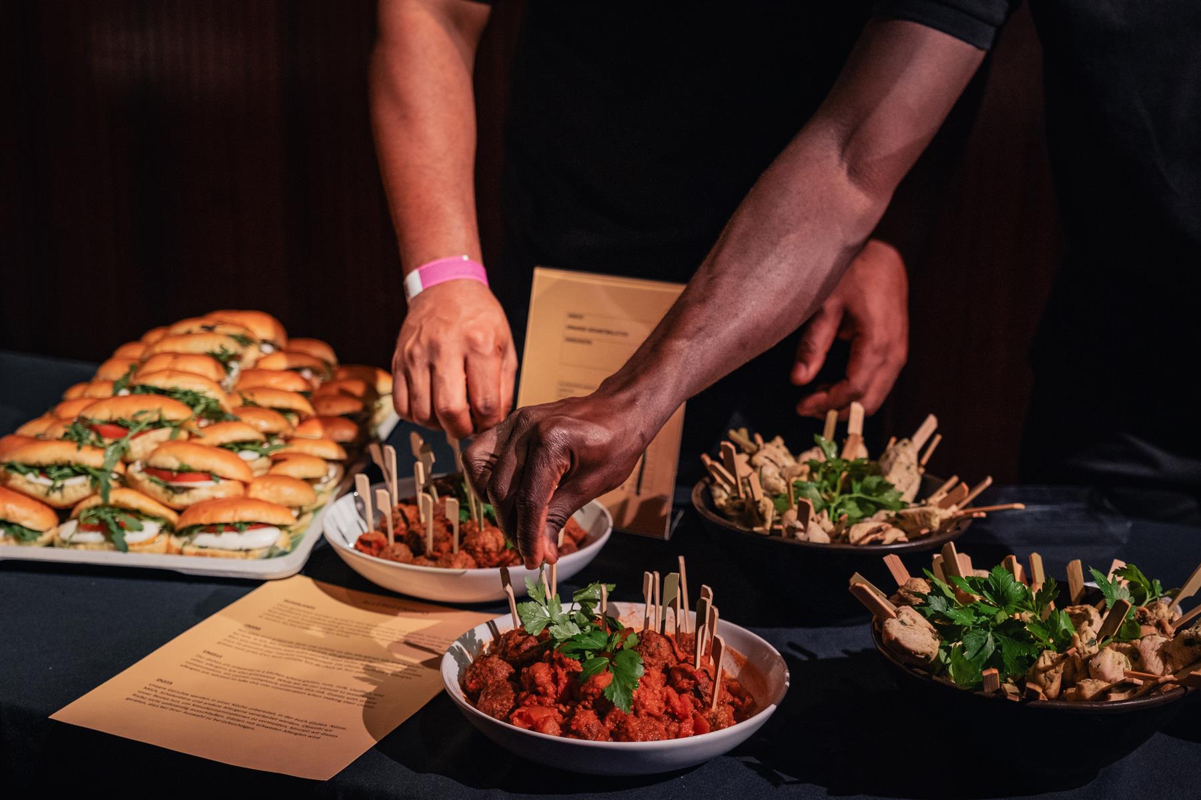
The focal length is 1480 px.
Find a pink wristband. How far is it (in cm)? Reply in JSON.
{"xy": [444, 274], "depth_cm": 122.6}
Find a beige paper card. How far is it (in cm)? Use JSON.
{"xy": [281, 680], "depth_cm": 94.9}
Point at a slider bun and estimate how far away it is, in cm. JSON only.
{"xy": [227, 554], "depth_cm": 116.4}
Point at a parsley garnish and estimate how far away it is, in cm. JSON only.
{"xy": [586, 638], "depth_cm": 86.2}
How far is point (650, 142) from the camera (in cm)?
132.1
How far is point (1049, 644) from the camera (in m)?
0.825
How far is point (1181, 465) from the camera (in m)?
1.237
